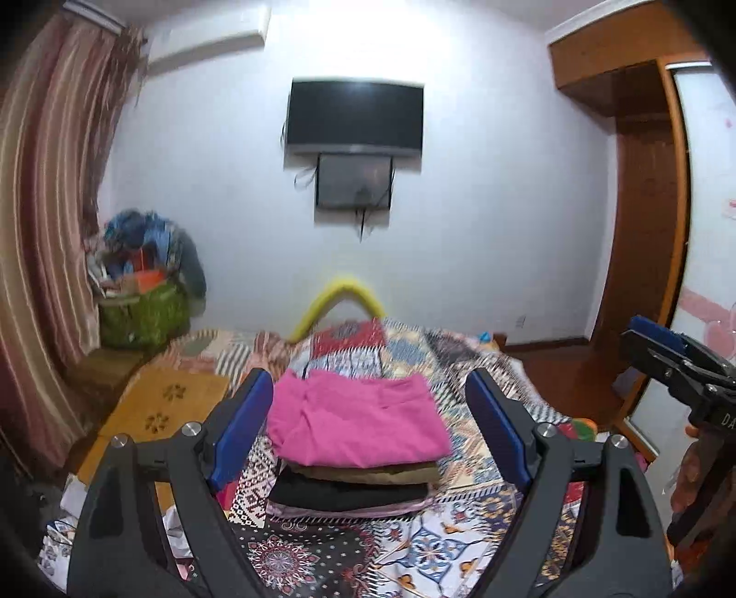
Question: If I'm looking through this camera, how far away is the yellow curved bar? Give it in m. Roughly is fine. Answer in a sentence. If it isn't there, say none.
Answer: The depth of the yellow curved bar is 1.6 m.

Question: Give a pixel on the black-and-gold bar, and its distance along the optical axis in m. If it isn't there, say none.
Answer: none

